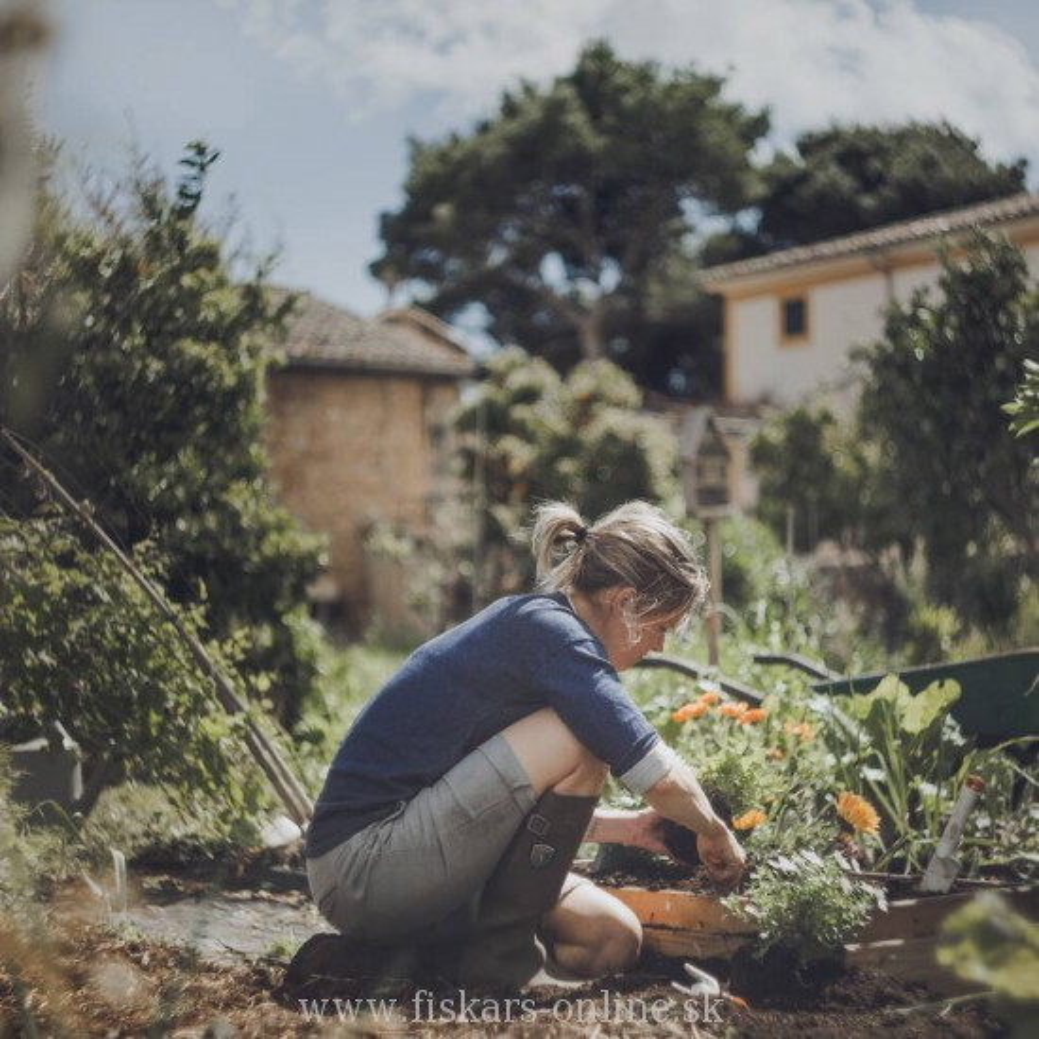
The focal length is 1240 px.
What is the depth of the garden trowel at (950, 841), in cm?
329.7
